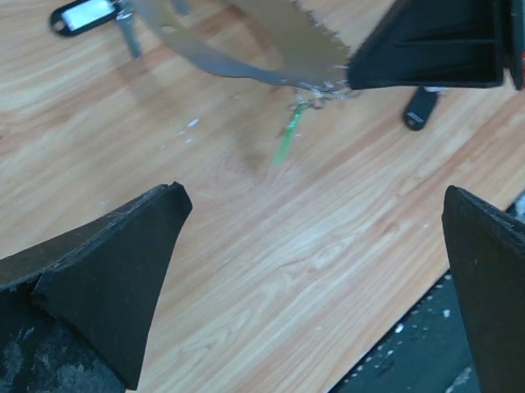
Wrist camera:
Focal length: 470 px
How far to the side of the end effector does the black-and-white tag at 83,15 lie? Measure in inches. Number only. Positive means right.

-6.2

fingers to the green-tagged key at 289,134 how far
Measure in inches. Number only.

8.0

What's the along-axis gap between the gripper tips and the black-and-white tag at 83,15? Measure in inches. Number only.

7.2

